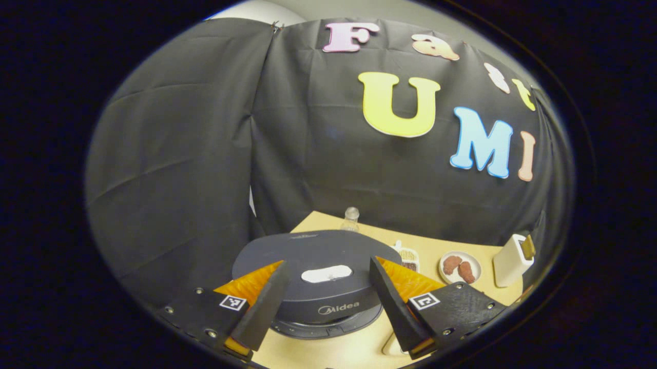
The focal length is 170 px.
What's the distance to point 409,248 from the camera position? -> About 0.568 m
Guess how far point 459,164 is from the lens. -> About 0.537 m
whether point 390,302 is farther from the viewer than point 317,112 -> No
Say the depth of point 351,150. -> About 0.658 m
What's the camera depth reading for point 310,122? -> About 0.666 m
